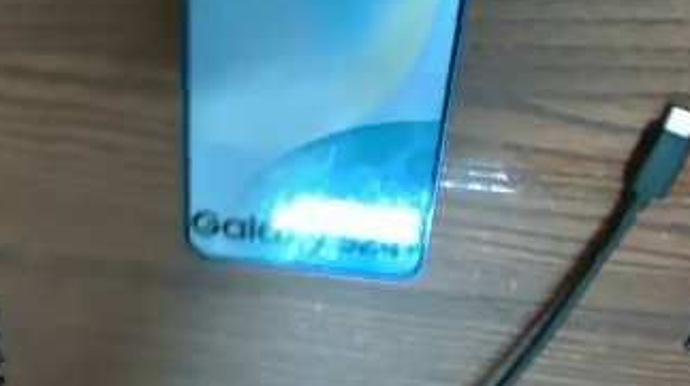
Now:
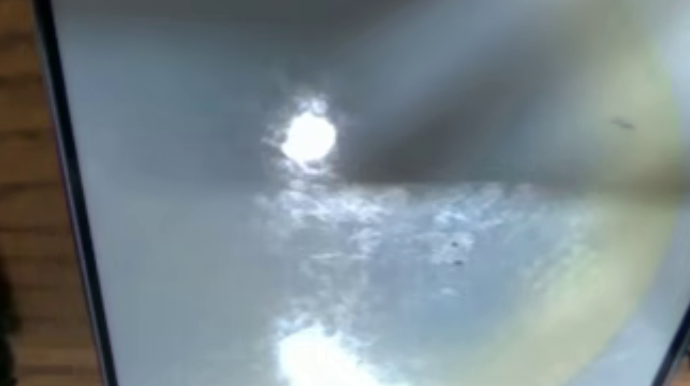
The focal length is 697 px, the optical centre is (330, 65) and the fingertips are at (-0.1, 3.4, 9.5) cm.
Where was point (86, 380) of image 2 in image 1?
[169, 92]
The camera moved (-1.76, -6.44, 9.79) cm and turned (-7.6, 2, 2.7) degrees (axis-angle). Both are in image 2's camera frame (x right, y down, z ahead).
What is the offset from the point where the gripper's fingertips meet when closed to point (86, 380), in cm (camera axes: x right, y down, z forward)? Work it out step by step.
Match in image 1: (169, 92)
Lens distortion: small
Corrected for the turn = (169, 92) rotated by (7.6, -2, -2.7) degrees = (142, 7)
Disparity in y = 7 - 380 = -373 px
Pixels from centre = 7 - 65 = -58 px
Depth = (focal length * move down - pixels from centre * move ahead) / disparity = (697 * (-6.44) - (-58) * 9.79) / (-373) = (-4488.68 - (-567.82)) / (-373) = -3920.86 / (-373) = 10.5 cm
Right of the camera = (x - centre x) * depth / focal length = (86 - 330) * 10.5 / 697 = -3.7 cm
Down from the camera = (y - centre y) * depth / focal length = (380 - 65) * 10.5 / 697 = 4.7 cm
From the fingertips = (right, down, depth) - fingertips = (-3.7, 4.7, 10.5) - (-0.1, 3.4, 9.5) = (-3.6, 1.3, 1.0) cm
Between the fingers? maybe
